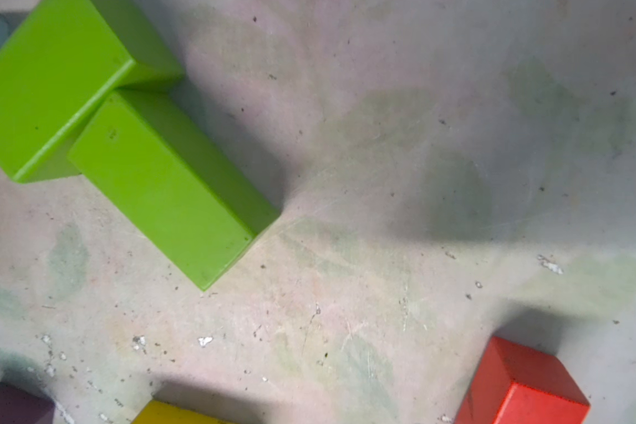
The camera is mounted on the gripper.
Does the slanted green brick located at (144, 154) measure less than 6cm from side to side? (yes/no)

Yes

